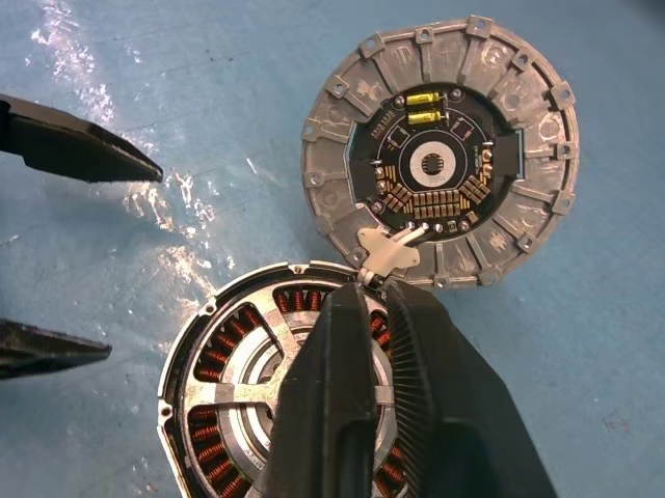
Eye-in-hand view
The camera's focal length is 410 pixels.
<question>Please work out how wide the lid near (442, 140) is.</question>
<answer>About 96 mm.</answer>
